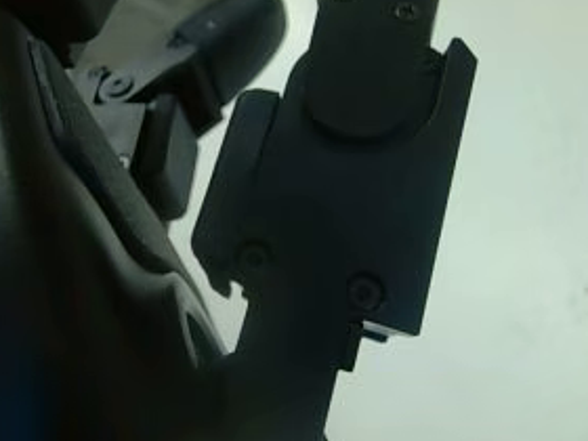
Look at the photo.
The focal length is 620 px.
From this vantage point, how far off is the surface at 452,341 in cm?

Approximately 25.8 centimeters.

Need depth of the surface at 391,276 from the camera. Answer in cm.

That's 7.5 centimeters.

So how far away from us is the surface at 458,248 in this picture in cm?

26.4 centimeters or so.

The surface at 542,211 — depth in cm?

Roughly 23.9 centimeters from the viewpoint.

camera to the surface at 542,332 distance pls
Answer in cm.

23.1 centimeters, roughly.

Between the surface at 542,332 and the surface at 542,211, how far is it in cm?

That's roughly 4.3 centimeters.

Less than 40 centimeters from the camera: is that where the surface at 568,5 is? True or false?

true

